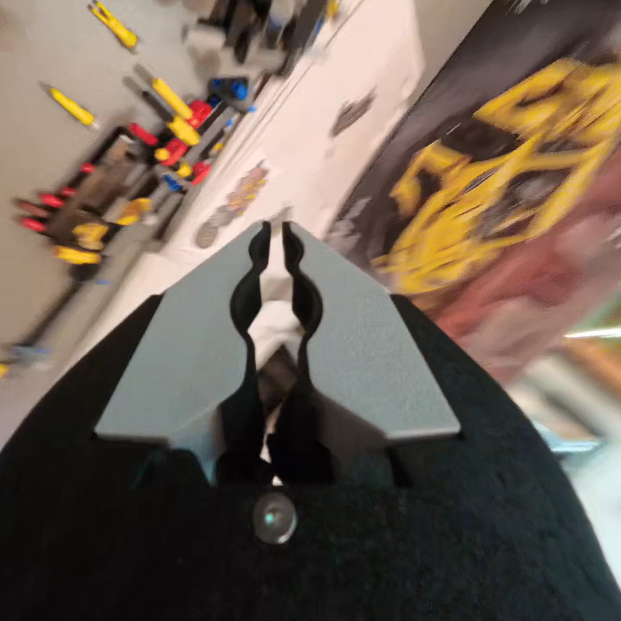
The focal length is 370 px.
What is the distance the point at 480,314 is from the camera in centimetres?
40.4

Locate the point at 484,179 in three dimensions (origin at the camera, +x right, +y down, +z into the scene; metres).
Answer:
(0.177, -0.138, 0.382)

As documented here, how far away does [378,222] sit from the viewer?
42.9 cm

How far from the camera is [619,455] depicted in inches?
132.71

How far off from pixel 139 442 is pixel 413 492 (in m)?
0.044

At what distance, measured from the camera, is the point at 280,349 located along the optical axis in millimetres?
1951

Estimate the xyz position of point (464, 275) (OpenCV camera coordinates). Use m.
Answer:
(0.160, -0.041, 0.404)

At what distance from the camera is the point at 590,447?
364.1 cm

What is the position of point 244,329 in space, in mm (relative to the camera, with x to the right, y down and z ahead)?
(-19, 5, 103)

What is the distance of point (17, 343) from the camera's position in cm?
22.9

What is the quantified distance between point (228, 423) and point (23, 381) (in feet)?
0.881

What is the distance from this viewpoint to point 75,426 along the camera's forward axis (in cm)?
6.5

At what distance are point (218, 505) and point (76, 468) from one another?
0.025 meters

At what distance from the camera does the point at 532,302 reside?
38.4cm

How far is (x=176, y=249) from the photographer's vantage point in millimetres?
258
